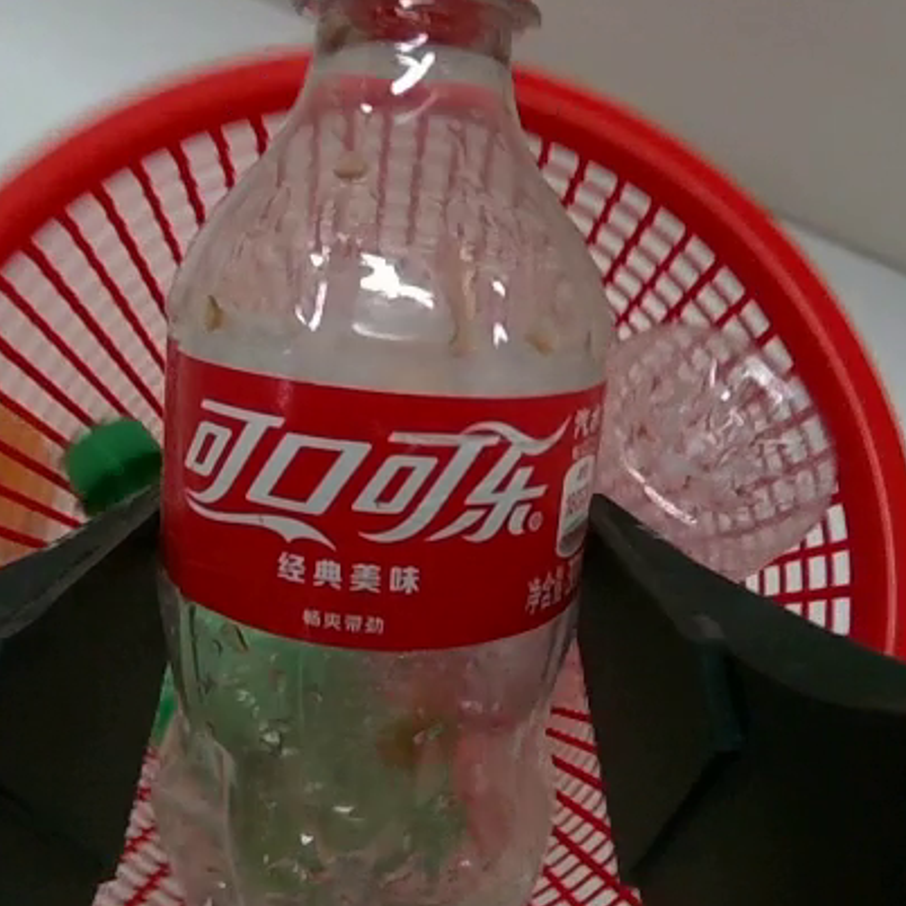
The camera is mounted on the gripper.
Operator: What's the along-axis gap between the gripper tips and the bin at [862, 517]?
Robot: Close to 3.3 centimetres.
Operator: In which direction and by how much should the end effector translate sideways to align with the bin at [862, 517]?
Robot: It comes to 11.3 centimetres right.
